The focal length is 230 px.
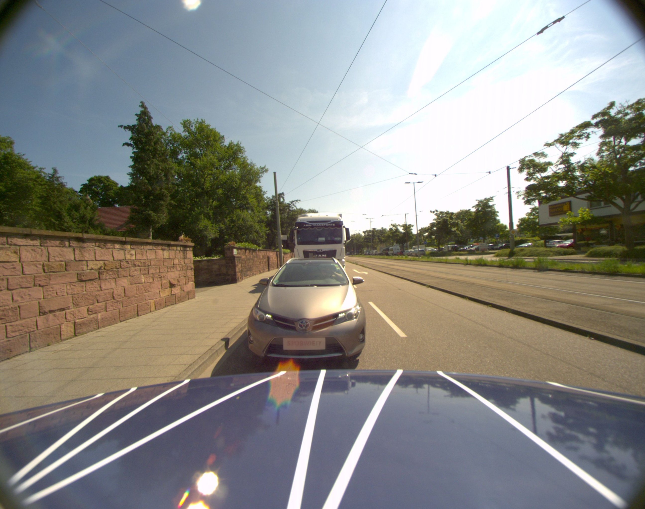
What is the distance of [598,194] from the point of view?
54.0ft

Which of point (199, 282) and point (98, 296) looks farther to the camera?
point (199, 282)

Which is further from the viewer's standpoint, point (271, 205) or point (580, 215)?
point (271, 205)

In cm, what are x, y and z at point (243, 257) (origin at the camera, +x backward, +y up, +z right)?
(-1409, -3, -499)

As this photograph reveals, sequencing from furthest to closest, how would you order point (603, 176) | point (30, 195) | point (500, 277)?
1. point (30, 195)
2. point (603, 176)
3. point (500, 277)

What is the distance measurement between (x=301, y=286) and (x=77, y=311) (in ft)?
13.9

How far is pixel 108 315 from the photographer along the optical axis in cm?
486

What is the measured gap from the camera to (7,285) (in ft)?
11.0

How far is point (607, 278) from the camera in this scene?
8.92 metres

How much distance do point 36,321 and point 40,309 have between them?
196mm

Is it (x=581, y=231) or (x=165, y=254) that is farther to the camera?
(x=581, y=231)

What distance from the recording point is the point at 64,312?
4.04 metres

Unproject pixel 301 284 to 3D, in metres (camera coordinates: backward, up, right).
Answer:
(-5.21, -0.64, -0.51)

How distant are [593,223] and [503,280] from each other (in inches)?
892

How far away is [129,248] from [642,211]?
36.4 metres

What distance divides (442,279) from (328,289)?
968 cm

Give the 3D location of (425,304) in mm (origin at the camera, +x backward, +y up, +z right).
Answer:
(-7096, -1474, 3177)

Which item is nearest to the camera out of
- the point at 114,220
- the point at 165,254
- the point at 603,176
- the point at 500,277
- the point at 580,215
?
the point at 165,254

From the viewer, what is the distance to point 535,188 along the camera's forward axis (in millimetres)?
18580

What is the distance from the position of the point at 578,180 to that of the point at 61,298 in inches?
1113

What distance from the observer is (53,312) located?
389 cm

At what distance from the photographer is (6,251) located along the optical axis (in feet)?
11.1

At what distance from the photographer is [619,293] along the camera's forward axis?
6647 mm
